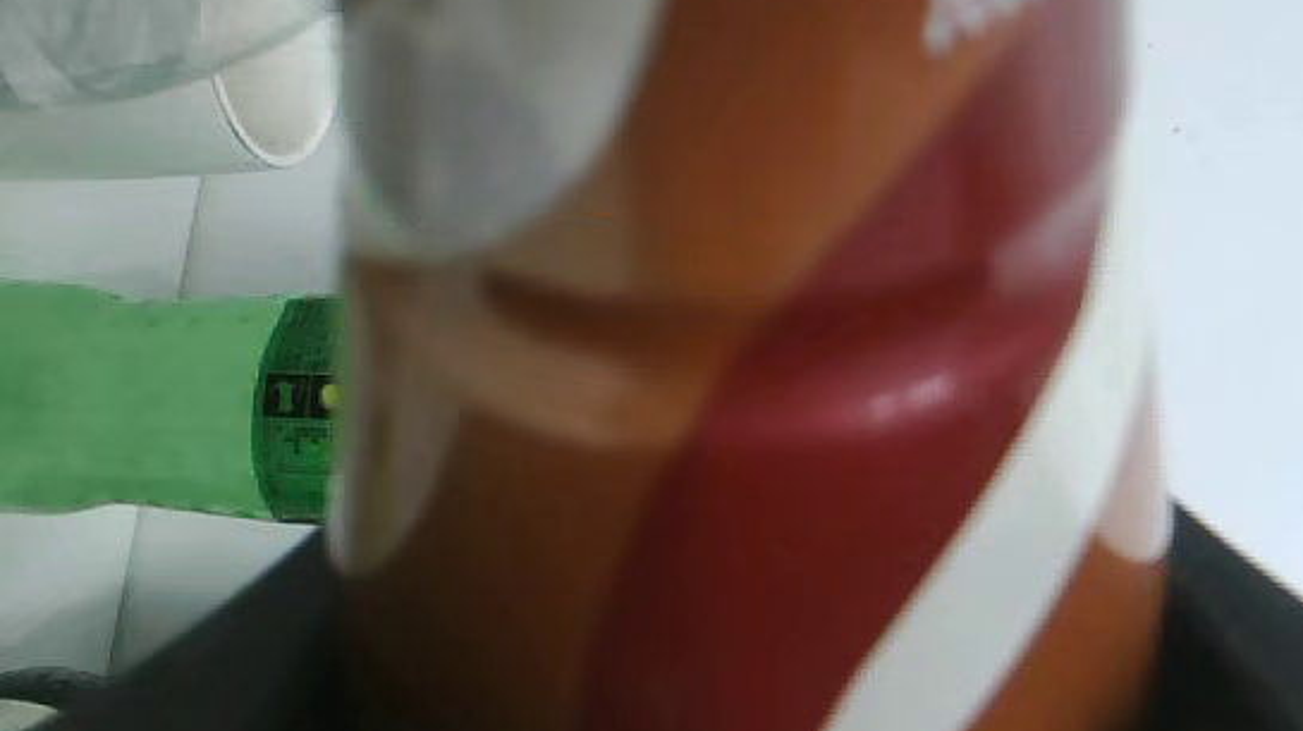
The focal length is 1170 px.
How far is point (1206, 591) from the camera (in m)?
0.084
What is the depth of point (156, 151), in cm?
29.2
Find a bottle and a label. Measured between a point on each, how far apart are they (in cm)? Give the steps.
Bottle: pixel (178, 404), depth ≈ 28.7 cm
Label: pixel (295, 385), depth ≈ 28.2 cm
Offset in the image plane ≈ 3.1 cm
Depth offset = 28.7 - 28.2 = 0.5 cm
Distance = √(offset in the image plane² + depth offset²) = √(3.1² + 0.5²) = 3.1 cm
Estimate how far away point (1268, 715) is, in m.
0.072
